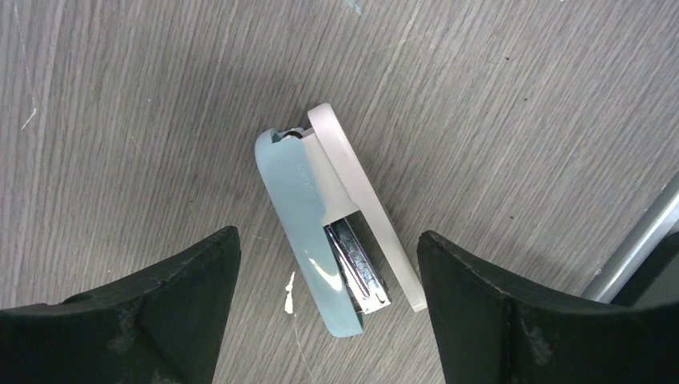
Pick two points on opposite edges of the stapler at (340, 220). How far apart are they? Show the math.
Actual size ≈ 4.1 cm
Edges: (290, 244), (379, 203)
Size in pixels = sqrt((379 - 290)^2 + (244 - 203)^2) = 98 px
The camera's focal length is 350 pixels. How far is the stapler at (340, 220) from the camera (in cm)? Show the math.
Depth = focal length * actual size / size in pixels = 350 * 4.1 / 98 = 14.6 cm
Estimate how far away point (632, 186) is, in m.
0.173
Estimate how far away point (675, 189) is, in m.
0.174
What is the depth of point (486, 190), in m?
0.171
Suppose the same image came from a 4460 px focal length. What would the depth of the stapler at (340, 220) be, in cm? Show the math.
Depth = focal length * actual size / size in pixels = 4460 * 4.1 / 98 = 186.6 cm
